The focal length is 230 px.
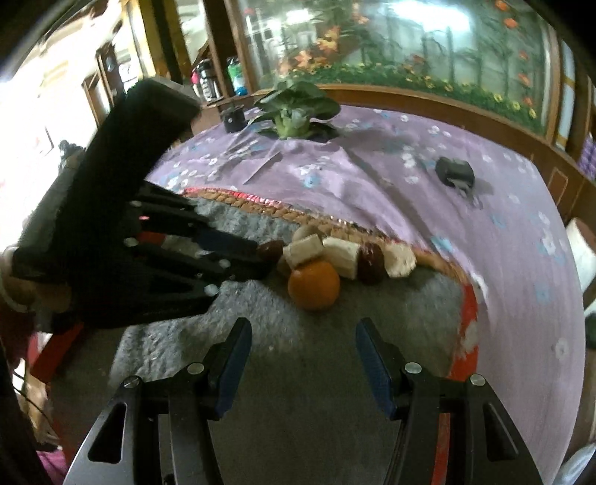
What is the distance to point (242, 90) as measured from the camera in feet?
3.899

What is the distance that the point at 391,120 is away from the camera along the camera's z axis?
40.9 centimetres

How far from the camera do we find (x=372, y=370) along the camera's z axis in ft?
0.284

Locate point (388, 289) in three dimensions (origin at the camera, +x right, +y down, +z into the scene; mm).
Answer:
(65, 18, 159)

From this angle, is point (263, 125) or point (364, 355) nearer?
point (364, 355)

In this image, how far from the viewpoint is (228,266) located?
0.144 m

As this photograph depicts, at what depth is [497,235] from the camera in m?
0.178

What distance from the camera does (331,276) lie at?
0.146 metres

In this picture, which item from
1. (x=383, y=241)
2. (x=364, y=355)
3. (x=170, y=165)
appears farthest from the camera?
(x=170, y=165)

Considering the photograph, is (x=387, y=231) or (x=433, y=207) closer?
(x=387, y=231)

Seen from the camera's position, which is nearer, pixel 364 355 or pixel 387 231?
pixel 364 355

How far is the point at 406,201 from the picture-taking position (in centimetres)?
22.8

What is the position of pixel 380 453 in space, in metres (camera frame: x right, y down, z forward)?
(0.046, 0.107, 0.092)

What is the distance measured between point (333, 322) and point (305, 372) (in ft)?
0.129

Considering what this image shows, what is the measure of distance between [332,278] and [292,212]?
103 mm

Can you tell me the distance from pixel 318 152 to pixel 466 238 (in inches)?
9.48

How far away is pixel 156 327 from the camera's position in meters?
0.167

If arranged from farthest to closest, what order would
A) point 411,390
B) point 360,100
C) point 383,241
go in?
point 360,100
point 383,241
point 411,390

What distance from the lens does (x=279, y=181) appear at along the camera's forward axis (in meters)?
0.282

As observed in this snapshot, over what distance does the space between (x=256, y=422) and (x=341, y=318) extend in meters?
0.090

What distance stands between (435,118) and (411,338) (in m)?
1.201

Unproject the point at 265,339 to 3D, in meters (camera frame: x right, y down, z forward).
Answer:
(-0.024, 0.052, 0.152)

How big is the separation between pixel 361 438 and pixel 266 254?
150mm
